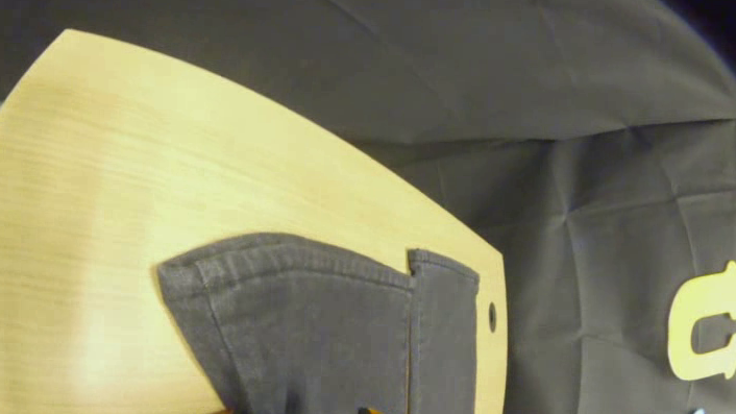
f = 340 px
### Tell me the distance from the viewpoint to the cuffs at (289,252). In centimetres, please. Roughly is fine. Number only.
19

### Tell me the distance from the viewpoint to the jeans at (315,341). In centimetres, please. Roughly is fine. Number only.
19

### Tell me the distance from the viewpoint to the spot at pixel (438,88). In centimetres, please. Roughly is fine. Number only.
91

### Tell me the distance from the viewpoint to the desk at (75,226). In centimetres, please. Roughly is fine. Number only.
10

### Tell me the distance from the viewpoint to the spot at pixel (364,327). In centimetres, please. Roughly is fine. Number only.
23

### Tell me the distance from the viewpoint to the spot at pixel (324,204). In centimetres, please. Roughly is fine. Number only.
25

